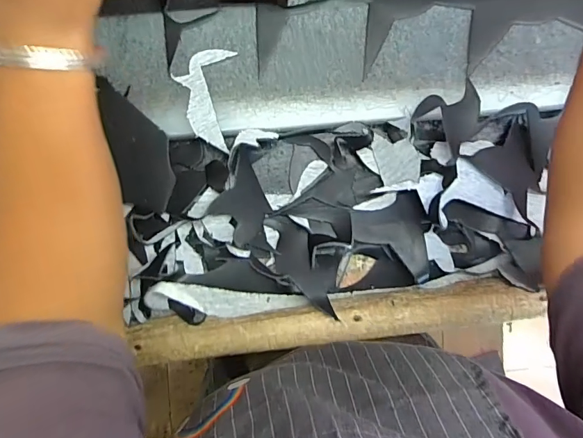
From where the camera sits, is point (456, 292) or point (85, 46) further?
point (456, 292)

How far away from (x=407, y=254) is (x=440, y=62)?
0.208 m

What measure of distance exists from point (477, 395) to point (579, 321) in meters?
0.087

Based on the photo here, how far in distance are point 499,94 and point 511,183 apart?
0.098m

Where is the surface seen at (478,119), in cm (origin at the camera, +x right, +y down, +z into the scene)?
(20.3, -10.8, 45.1)

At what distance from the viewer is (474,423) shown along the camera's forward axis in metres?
0.239

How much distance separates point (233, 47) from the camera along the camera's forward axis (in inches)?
17.12

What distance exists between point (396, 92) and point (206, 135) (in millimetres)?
207

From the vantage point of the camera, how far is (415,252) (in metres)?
0.451

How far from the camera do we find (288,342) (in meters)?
0.424

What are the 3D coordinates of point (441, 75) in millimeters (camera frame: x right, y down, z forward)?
(161, -154, 445)

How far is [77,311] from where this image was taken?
0.827ft

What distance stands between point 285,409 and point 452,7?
1.411ft

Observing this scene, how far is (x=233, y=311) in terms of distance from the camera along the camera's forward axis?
44.8 cm

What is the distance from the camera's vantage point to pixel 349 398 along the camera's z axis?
270 millimetres

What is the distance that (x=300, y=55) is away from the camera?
1.436 feet

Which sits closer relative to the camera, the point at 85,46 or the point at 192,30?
the point at 85,46

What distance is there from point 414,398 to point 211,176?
0.305 metres

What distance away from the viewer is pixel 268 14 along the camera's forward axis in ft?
1.418

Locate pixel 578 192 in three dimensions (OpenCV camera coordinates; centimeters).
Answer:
(20.9, -1.9, 30.1)
